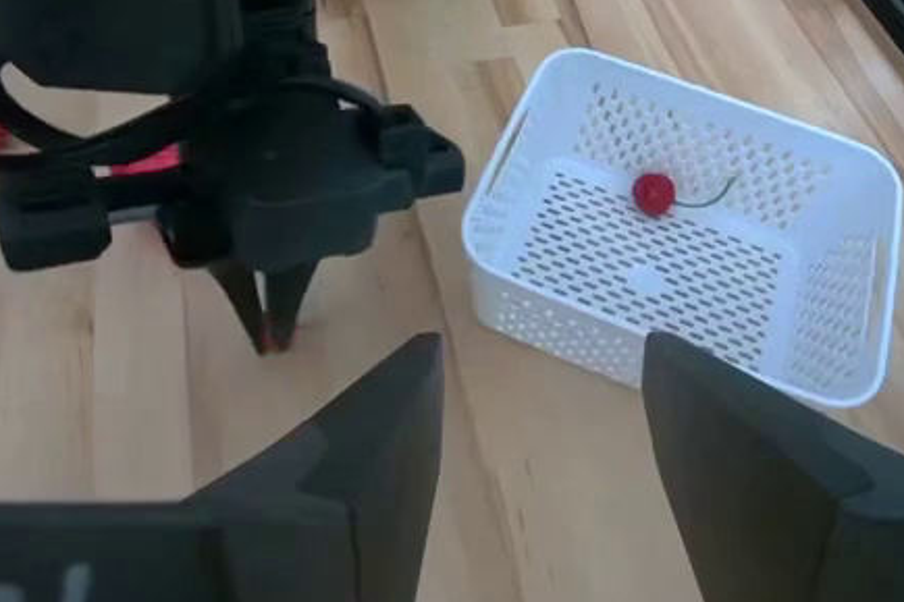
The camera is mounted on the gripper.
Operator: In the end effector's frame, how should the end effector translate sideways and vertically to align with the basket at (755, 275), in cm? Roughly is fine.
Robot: 15 centimeters right / 10 centimeters down.
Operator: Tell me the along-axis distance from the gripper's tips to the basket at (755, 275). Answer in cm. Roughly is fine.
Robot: 27 centimeters.
